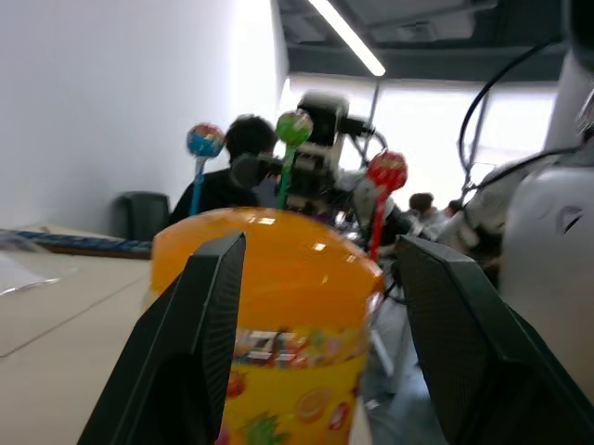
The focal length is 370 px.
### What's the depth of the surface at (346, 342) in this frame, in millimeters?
164 millimeters.

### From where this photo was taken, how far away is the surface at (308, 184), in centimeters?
33.6 centimeters.

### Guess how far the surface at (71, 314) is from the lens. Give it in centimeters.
45.4 centimeters.

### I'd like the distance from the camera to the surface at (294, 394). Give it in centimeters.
15.8 centimeters.

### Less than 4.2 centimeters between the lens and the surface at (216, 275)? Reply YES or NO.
NO.

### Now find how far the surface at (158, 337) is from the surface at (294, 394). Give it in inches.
4.5 inches.

